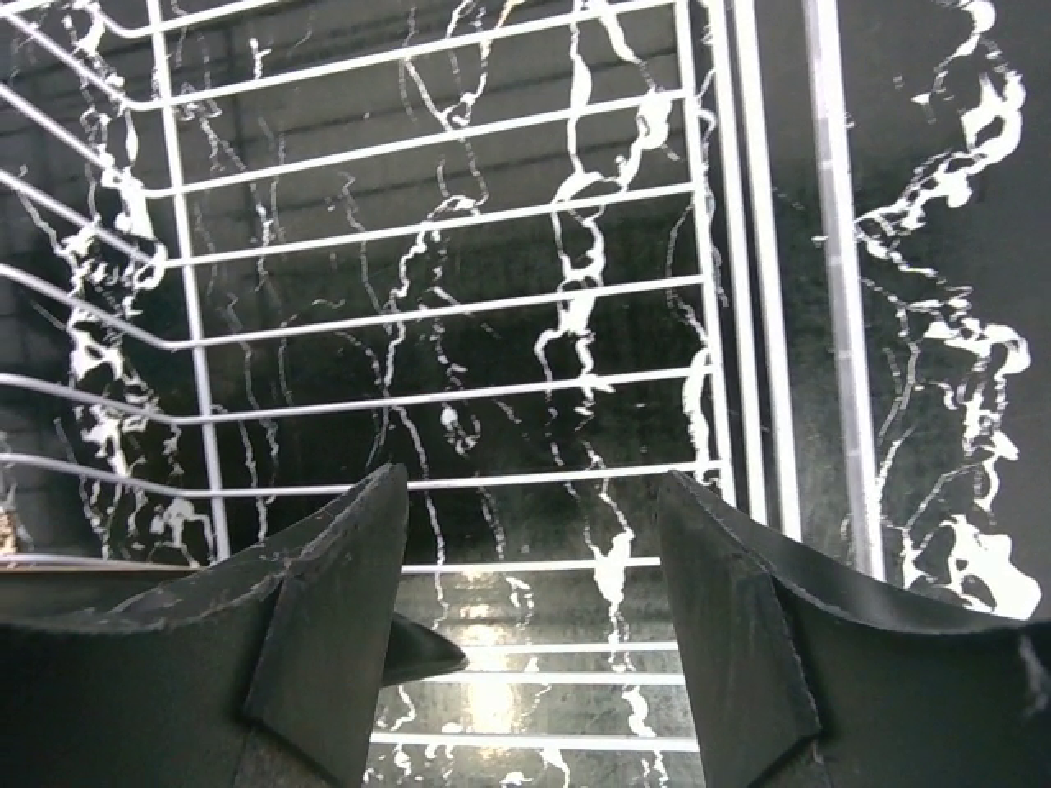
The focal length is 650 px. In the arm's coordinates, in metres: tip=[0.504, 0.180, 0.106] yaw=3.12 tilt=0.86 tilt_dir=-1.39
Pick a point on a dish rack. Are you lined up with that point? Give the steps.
Dish rack: at (161, 187)
Spot straight below the gripper: (587, 444)
Gap right in the picture ≈ -0.179 m
Gap up in the picture ≈ 0.108 m
Picture right, in the arm's axes = (cos(yaw), sin(yaw)) = (cos(3.12), sin(3.12)) = (-1.000, 0.022)
Picture up, in the arm's axes = (-sin(yaw), cos(yaw)) = (-0.022, -1.000)
Move = gap right × picture right + gap up × picture up = -0.179 × (-1.000, 0.022) + 0.108 × (-0.022, -1.000) = (0.177, -0.112) m
Goal = tip + move = (0.504, 0.180) + (0.177, -0.112) = (0.681, 0.068) m
Distance to move = √(0.177² + (-0.112)²) = 0.209 m
Lined up (within 0.02 m)? 0.209 ≥ 0.02, so no
